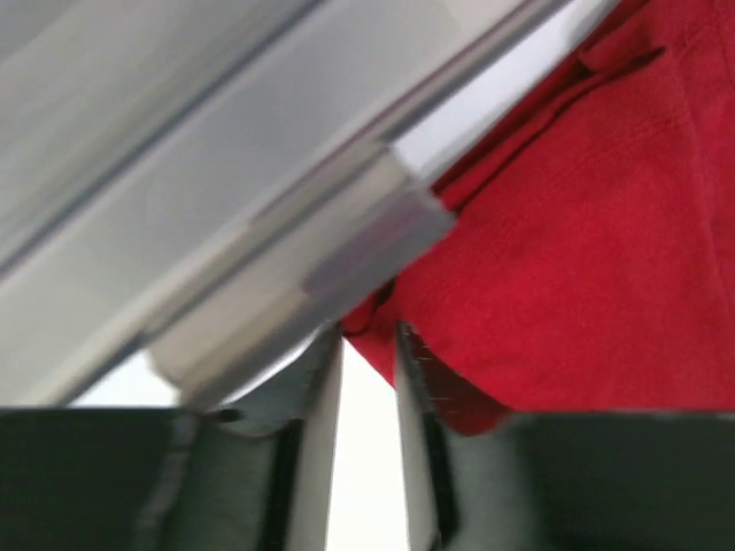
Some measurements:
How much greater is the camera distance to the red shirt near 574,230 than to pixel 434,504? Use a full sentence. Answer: Depth-wise, the red shirt near 574,230 exceeds pixel 434,504 by 4.3in.
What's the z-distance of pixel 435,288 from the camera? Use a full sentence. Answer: Relative to the camera, pixel 435,288 sits at a depth of 6.5in.
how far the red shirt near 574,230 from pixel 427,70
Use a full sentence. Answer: The distance separating the red shirt near 574,230 and pixel 427,70 is roughly 3.3in.
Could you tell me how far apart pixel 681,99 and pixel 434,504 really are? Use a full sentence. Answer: A straight line from pixel 681,99 to pixel 434,504 would be 6.1in long.
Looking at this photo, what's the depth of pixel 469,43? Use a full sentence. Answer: The distance between the camera and pixel 469,43 comes out to 5.3in.
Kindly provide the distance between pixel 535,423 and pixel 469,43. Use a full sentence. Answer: The vector from pixel 535,423 to pixel 469,43 has a length of 5.2in.
